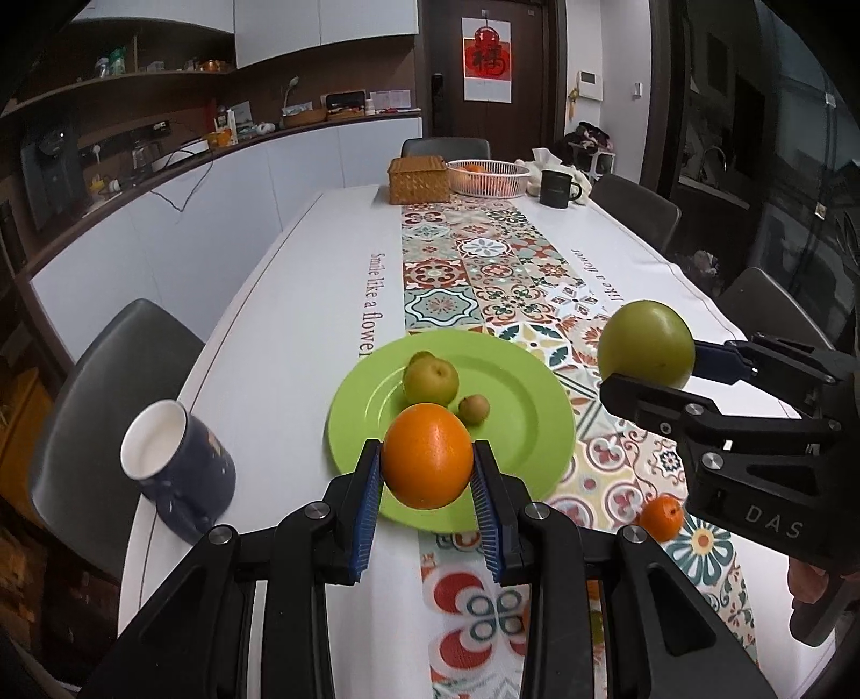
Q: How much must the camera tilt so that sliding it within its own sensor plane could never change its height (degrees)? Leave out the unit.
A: 48
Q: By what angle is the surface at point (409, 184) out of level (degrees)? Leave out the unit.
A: 90
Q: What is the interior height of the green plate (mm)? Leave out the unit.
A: 16
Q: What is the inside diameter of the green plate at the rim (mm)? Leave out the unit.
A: 197
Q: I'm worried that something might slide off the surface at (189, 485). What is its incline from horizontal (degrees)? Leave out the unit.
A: 88
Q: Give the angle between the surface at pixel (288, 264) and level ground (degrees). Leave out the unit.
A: 0
